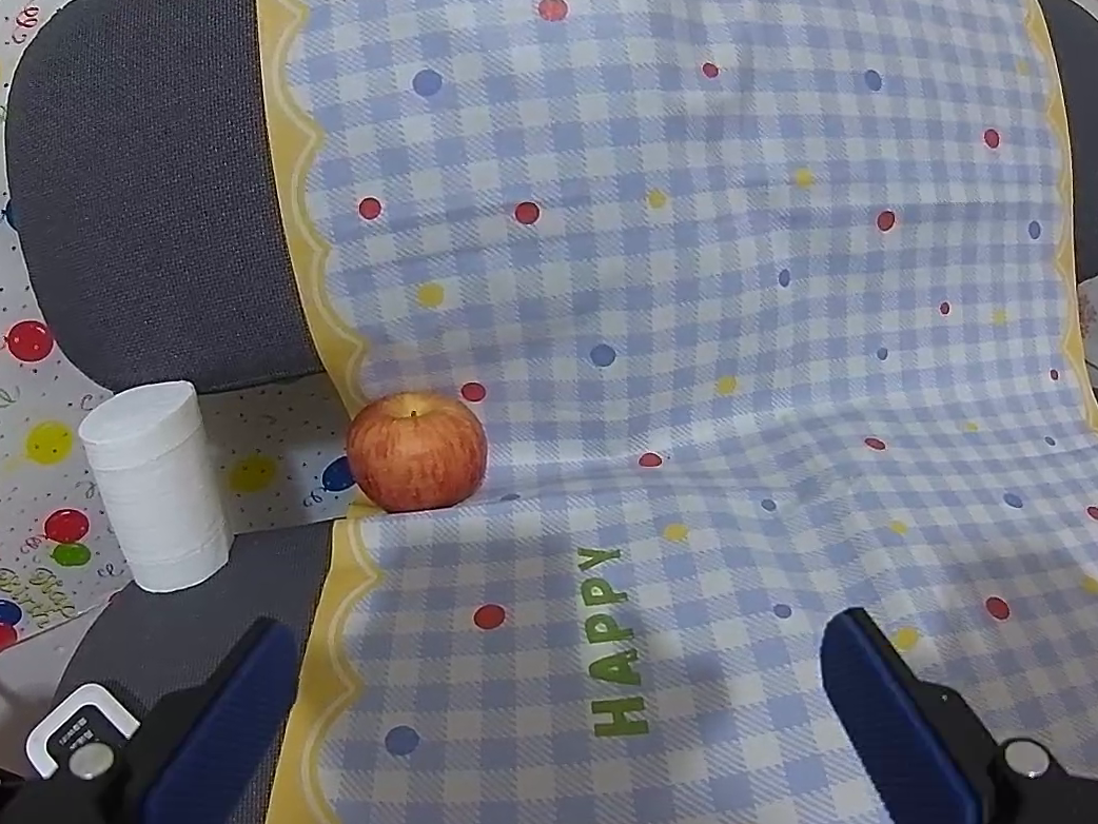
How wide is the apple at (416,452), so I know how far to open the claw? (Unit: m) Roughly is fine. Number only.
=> 0.08
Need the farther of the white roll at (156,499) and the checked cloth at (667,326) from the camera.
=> checked cloth
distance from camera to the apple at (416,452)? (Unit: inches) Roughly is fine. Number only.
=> 14
